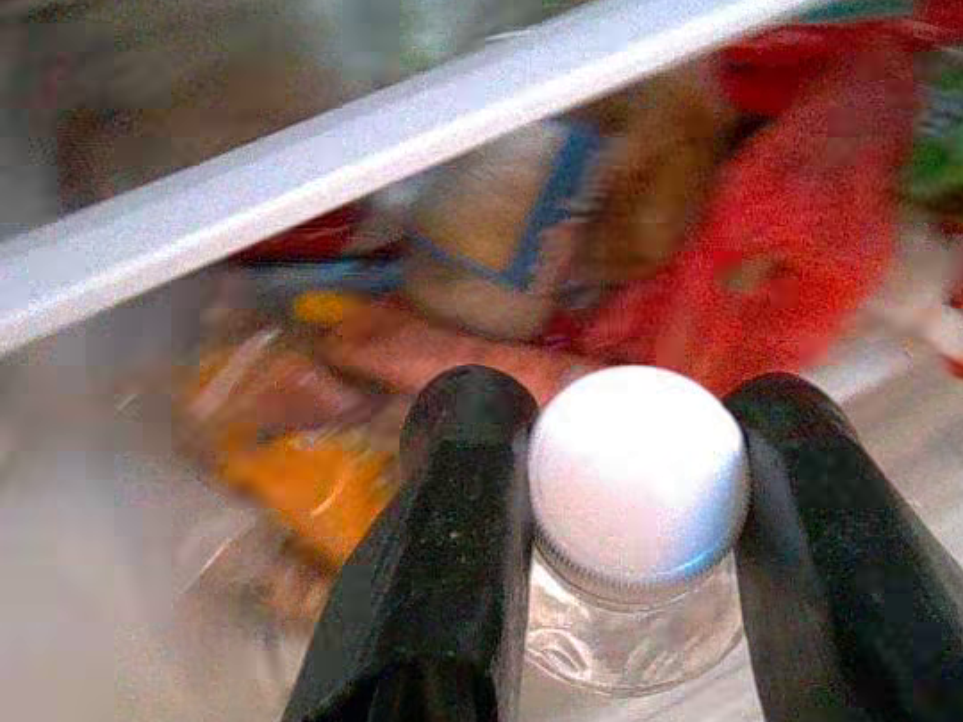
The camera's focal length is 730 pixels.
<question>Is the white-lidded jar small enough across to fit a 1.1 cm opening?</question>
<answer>No.</answer>
